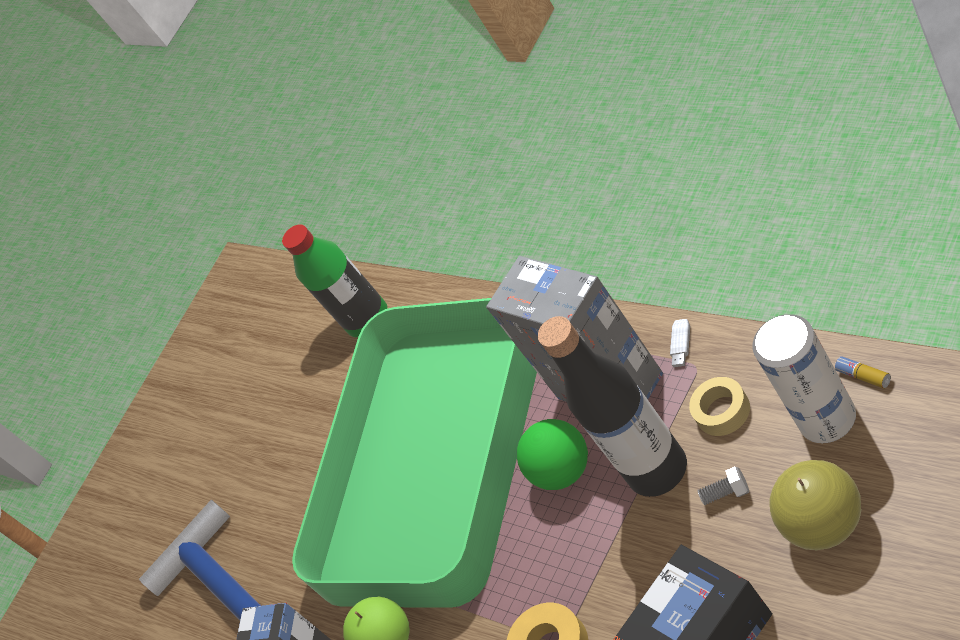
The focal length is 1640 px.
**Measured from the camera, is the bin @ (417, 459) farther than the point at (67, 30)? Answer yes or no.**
No

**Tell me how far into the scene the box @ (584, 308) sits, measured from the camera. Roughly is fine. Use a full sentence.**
The distance between the lens and the box @ (584, 308) is 5 ft.

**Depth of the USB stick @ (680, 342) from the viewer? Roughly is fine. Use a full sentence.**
From the lens, the USB stick @ (680, 342) is about 5 ft away.

